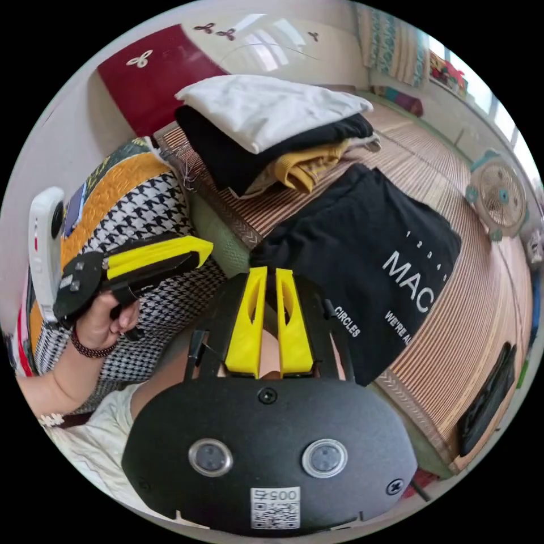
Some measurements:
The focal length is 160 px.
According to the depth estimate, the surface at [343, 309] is 27.3 cm from the camera.
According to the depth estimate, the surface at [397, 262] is 26.5 cm from the camera.
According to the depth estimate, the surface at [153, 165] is 31.8 cm from the camera.
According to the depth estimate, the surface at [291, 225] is 30.0 cm from the camera.
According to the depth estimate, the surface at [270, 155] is 23.5 cm from the camera.
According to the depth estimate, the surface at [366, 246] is 28.1 cm from the camera.
